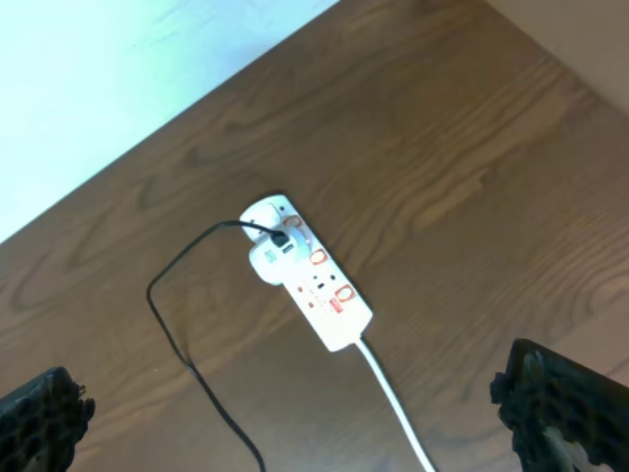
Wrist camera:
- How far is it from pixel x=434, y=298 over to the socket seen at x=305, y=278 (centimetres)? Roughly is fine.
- 15 centimetres
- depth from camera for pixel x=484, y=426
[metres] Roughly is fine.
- 0.47 metres
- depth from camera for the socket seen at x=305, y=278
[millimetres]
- 507 millimetres
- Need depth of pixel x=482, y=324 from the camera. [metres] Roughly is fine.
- 0.49 metres
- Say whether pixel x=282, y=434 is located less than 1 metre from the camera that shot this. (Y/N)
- Y
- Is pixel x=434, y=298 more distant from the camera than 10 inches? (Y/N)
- Y
